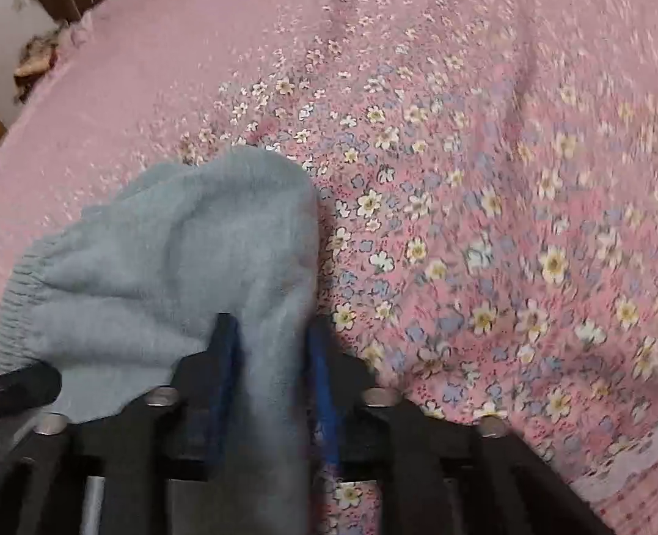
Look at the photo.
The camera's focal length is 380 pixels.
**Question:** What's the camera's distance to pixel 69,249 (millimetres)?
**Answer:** 154 mm.

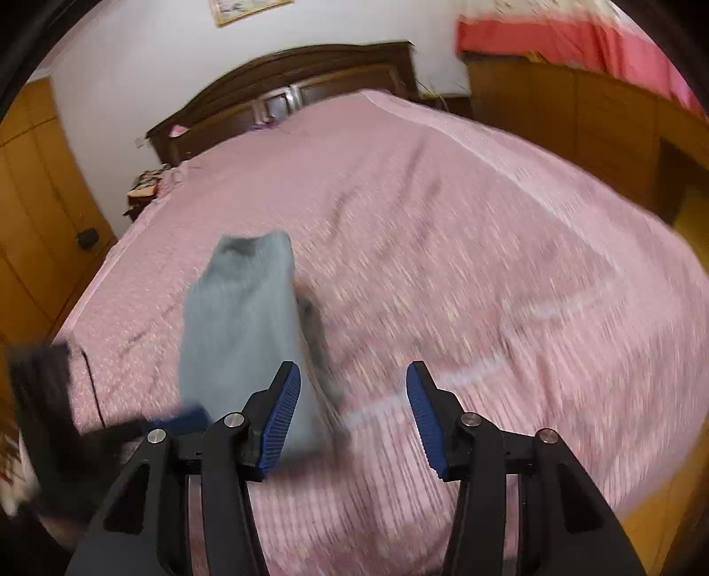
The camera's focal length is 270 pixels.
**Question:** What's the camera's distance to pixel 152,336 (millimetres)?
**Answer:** 350 mm.

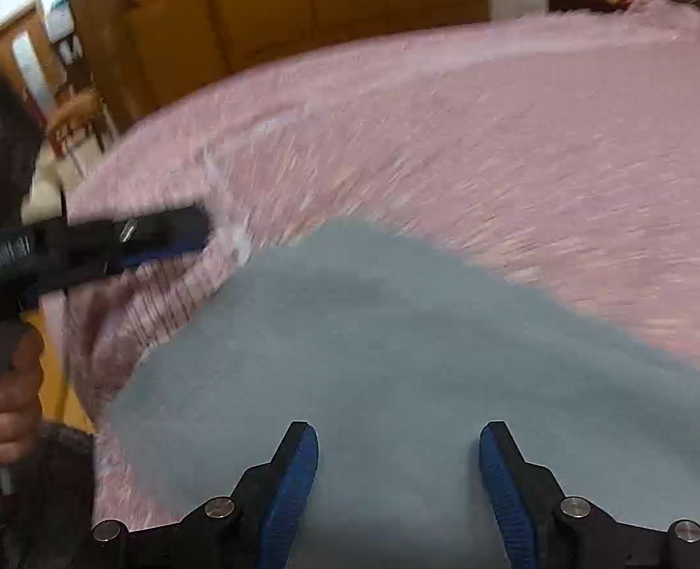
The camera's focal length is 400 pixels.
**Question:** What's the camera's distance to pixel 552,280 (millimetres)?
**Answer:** 177 mm.

